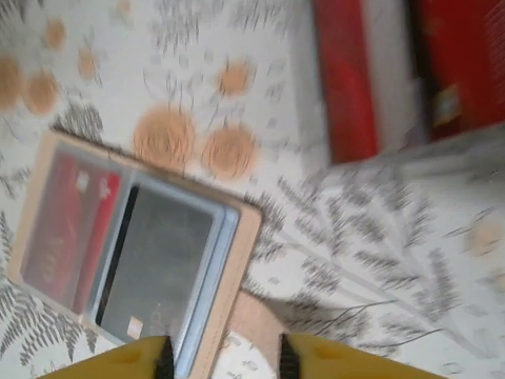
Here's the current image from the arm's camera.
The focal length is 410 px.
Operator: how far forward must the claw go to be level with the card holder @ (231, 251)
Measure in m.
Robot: 0.108
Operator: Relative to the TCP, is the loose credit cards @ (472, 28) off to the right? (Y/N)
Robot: Y
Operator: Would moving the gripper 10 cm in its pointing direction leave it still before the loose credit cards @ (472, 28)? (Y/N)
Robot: N
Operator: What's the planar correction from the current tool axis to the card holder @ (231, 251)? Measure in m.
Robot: 0.004 to the right, 0.041 down
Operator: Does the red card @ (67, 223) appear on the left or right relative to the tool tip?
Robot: left
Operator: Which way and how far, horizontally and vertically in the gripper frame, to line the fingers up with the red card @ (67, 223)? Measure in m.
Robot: 0.094 to the left, 0.049 down
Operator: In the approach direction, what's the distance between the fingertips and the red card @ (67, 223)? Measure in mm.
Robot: 150
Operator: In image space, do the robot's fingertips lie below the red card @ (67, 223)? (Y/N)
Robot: Y
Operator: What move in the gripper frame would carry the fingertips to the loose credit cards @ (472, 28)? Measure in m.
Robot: 0.072 to the right, 0.066 up, 0.059 forward
